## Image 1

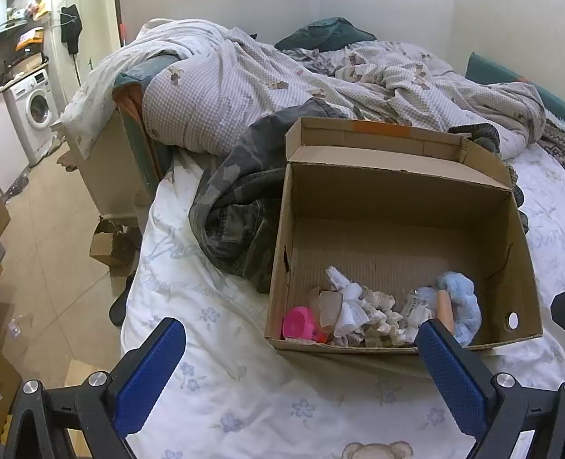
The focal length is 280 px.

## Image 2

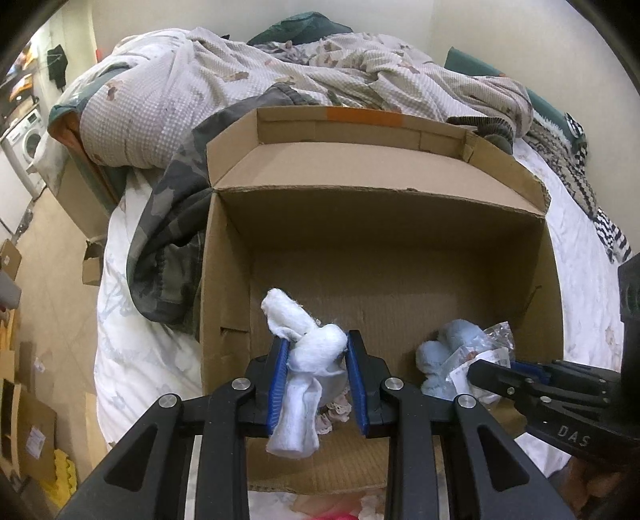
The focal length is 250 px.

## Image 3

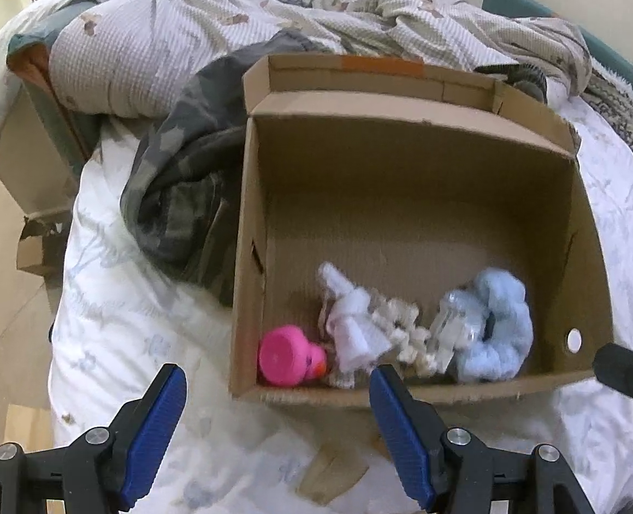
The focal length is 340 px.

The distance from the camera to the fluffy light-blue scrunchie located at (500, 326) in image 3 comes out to 24.3 centimeters.
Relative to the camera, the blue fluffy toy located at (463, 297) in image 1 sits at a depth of 25.1 centimeters.
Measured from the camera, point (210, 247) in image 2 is 13.2 centimeters away.
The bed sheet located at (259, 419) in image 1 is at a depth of 22.8 centimeters.
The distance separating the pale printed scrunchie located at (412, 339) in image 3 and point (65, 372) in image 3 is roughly 30.5 centimeters.
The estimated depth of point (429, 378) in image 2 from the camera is 18.3 centimeters.
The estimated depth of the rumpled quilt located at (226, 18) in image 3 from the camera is 43.9 centimeters.
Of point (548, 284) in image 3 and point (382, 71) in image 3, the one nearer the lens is point (548, 284) in image 3.
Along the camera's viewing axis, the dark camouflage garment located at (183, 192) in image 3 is 28.8 centimeters out.
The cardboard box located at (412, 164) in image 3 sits 26.8 centimeters from the camera.
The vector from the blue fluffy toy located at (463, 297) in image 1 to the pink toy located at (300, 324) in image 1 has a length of 18.1 centimeters.
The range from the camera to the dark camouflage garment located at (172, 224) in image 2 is 21.5 centimeters.
